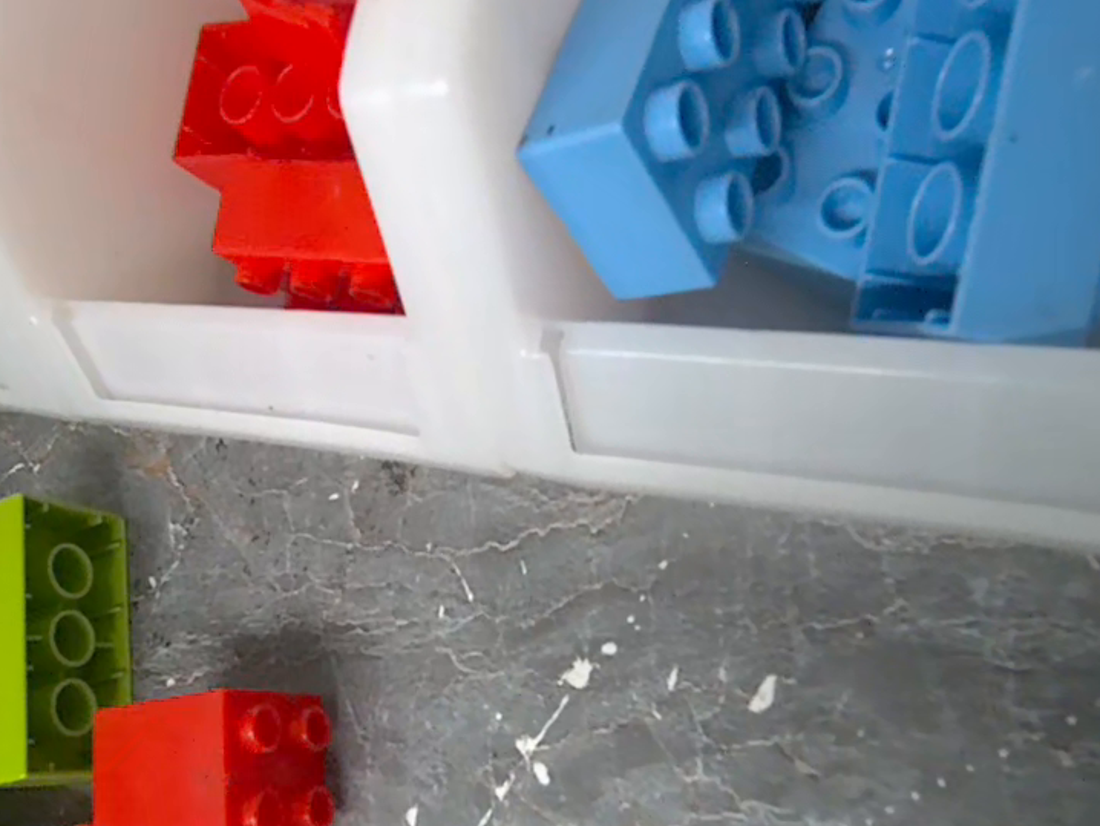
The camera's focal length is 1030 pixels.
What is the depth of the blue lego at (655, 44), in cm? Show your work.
Actual span ≈ 3.2 cm
Edge pixels: (578, 12), (780, 96)
Span in pixels = √((780 - 578)² + (96 - 12)²) = 219 px
Depth = focal length · actual span / span in pixels = 1030 · 3.2 / 219 = 15.1 cm
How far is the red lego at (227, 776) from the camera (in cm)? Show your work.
Actual span ≈ 4.7 cm
Edge pixels: (94, 784), (325, 771)
Span in pixels = √((325 - 94)² + (784 - 771)²) = 231 px
Depth = focal length · actual span / span in pixels = 1030 · 4.7 / 231 = 21.0 cm
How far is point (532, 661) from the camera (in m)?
0.21
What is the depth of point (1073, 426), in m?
0.13
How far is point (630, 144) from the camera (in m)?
0.14
